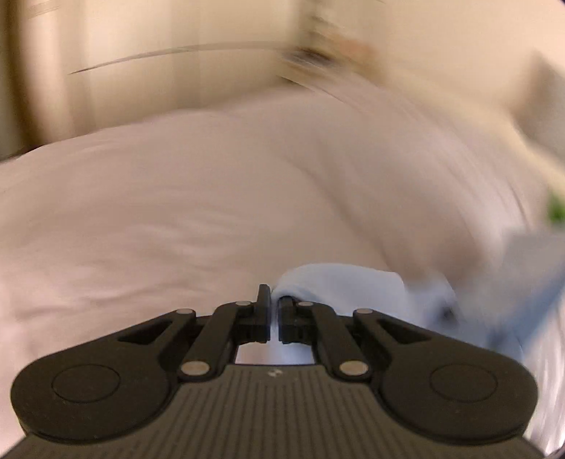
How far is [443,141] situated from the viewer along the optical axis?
67.7 cm

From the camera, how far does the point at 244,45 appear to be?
153.9 centimetres

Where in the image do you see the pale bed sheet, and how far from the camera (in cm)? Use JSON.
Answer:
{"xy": [172, 211], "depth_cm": 52.8}

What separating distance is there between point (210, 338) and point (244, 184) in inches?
21.83

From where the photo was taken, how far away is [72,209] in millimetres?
486

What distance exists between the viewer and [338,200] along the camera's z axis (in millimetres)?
565

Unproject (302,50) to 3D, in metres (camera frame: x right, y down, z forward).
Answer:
(0.141, -1.228, 1.558)

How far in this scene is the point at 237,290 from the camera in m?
0.417

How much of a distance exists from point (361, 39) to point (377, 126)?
39.30 inches

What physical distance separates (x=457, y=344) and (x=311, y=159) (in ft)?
2.088

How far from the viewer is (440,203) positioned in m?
0.502

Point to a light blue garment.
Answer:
(358, 283)

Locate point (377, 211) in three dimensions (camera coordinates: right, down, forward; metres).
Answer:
(0.191, -0.037, 0.521)

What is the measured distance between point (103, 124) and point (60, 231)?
1511 mm

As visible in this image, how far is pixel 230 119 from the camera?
2.957ft

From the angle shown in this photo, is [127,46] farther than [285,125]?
Yes

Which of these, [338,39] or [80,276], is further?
[338,39]

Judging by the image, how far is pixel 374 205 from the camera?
531mm

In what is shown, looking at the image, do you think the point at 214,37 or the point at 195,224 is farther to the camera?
the point at 214,37
